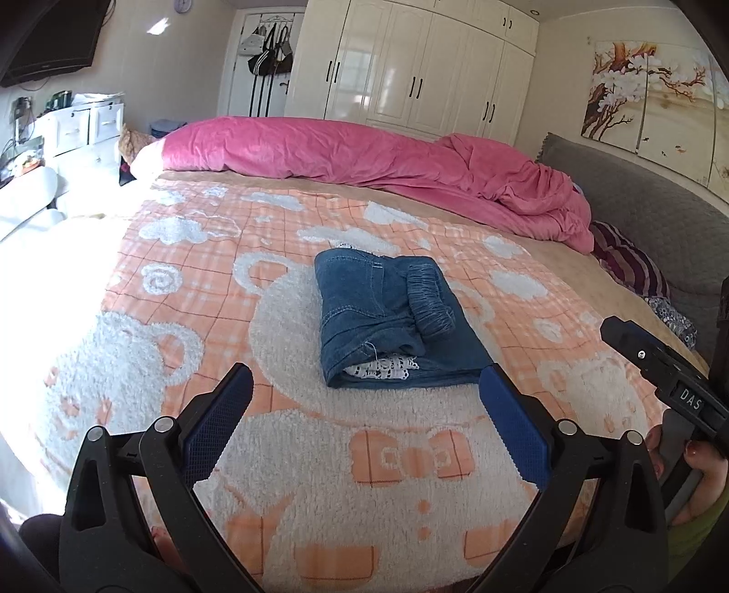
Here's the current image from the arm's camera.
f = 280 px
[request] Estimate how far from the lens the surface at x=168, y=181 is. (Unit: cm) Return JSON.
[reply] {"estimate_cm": 58.2}
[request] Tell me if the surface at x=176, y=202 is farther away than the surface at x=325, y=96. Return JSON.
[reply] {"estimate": false}
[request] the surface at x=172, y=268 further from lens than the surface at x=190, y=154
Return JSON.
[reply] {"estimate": false}
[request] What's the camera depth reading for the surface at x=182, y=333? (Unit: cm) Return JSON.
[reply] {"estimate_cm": 23.8}
